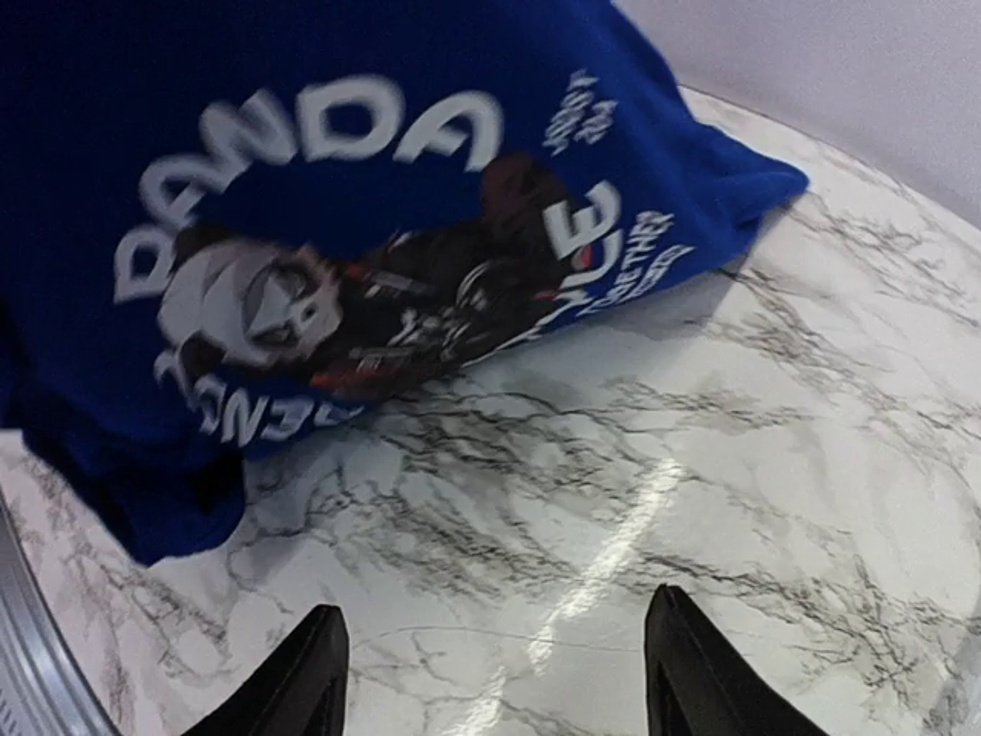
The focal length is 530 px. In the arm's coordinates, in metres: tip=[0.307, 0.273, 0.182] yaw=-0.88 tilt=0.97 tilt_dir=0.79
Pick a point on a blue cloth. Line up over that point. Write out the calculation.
Blue cloth: pixel (543, 183)
Going straight down, the gripper lands at: (534, 632)
Offset right in the picture ≈ 0.022 m
Offset up in the picture ≈ 0.152 m
Picture right, in the arm's axes = (cos(yaw), sin(yaw)) = (cos(-0.88), sin(-0.88)) = (0.637, -0.771)
Picture up, in the arm's axes = (-sin(yaw), cos(yaw)) = (0.771, 0.637)
Move = offset right × picture right + offset up × picture up = 0.022 × (0.637, -0.771) + 0.152 × (0.771, 0.637) = (0.131, 0.080) m
Target = tip + move = (0.307, 0.273) + (0.131, 0.080) = (0.438, 0.353) m
Length of the move = √(0.131² + 0.080²) = 0.153 m
Already lined up (within 0.02 m)? 0.153 ≥ 0.02, so no
